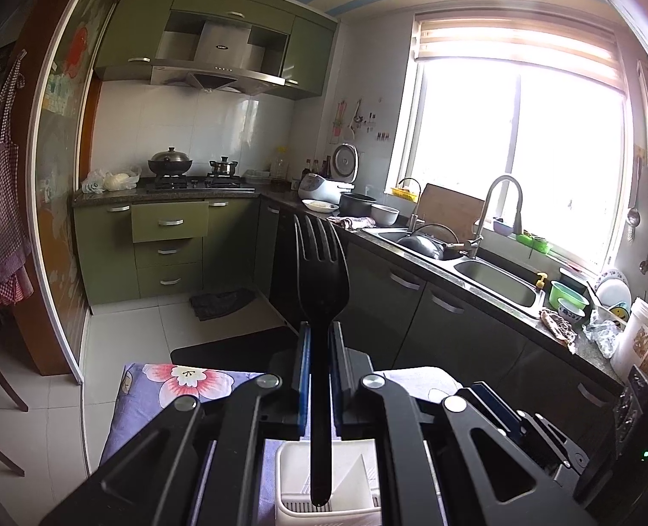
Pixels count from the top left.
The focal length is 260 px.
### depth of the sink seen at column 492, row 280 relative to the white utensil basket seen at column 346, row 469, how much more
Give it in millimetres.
My estimate is 832 millimeters.

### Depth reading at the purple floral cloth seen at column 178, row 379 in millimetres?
Its depth is about 351 millimeters.

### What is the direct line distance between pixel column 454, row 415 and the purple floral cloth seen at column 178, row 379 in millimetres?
I get 425 millimeters.

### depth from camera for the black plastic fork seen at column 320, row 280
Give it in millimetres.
Looks like 125 millimeters.

